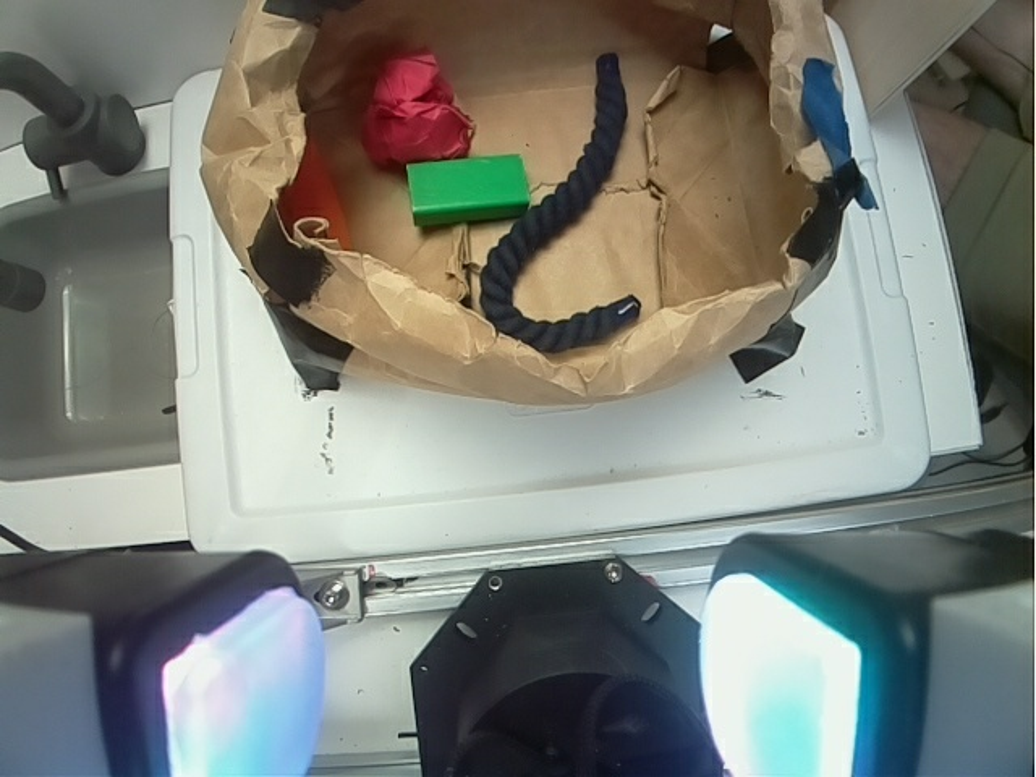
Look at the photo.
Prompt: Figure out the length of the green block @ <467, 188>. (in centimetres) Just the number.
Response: 6.1

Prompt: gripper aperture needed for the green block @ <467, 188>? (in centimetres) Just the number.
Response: 3.3

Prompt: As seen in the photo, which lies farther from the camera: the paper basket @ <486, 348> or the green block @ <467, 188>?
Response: green block

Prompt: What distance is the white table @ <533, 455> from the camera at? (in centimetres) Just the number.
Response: 28.6

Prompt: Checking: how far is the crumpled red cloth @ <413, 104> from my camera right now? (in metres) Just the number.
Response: 0.252

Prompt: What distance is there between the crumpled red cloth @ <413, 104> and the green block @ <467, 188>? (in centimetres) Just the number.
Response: 4.7

